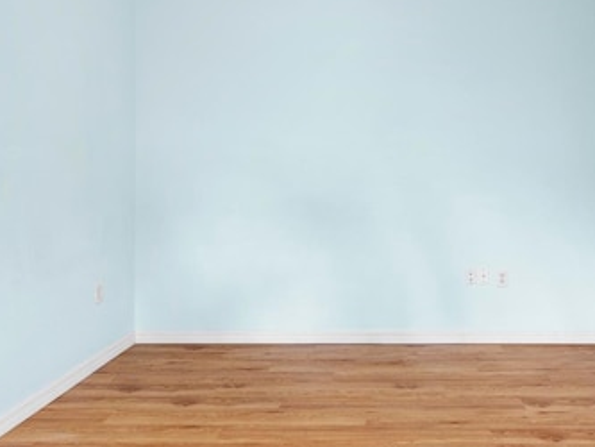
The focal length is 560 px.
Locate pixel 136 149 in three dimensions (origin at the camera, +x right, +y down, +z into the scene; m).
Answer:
(-1.03, -0.50, 3.91)

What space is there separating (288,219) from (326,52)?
112cm

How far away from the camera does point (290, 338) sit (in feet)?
12.6

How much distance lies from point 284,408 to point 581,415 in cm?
141

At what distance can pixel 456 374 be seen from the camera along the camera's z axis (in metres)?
3.15

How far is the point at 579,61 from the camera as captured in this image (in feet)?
11.0

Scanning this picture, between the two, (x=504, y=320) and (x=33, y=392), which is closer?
(x=33, y=392)

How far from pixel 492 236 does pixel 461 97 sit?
37.0 inches

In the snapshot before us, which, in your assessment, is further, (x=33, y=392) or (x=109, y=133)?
(x=109, y=133)

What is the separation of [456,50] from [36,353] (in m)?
2.88

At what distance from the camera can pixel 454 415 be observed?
8.70 feet

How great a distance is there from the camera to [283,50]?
12.1 feet

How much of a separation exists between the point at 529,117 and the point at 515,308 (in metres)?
1.26

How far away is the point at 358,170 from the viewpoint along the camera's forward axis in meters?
3.68

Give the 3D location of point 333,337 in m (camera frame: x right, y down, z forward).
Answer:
(0.26, 0.74, 3.80)

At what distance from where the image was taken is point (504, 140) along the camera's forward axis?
137 inches

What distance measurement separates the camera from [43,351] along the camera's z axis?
10.1 ft

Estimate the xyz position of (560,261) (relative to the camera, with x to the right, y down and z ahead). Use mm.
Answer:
(1720, 258, 3487)

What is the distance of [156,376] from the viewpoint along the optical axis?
342cm

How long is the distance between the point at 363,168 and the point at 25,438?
7.29ft
